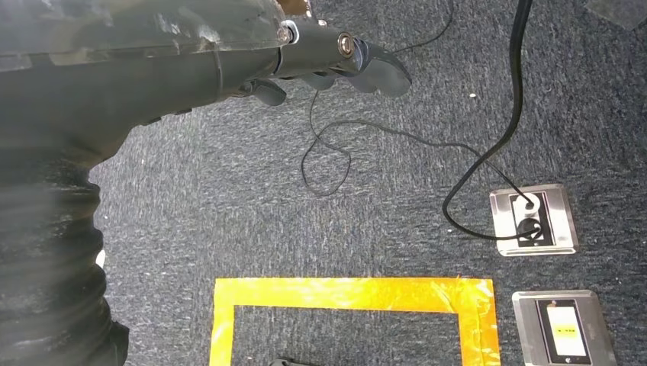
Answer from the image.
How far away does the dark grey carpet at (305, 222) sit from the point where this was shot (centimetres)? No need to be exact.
67 cm or so.

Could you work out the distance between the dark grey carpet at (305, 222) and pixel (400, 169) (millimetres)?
roughly 217 mm

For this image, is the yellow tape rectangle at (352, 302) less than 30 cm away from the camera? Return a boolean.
False

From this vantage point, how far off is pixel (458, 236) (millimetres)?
Somewhere near 553 mm.

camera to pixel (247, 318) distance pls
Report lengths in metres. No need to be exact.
Estimated at 0.67 m.

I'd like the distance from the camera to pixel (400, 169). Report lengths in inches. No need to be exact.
Maybe 24 in.

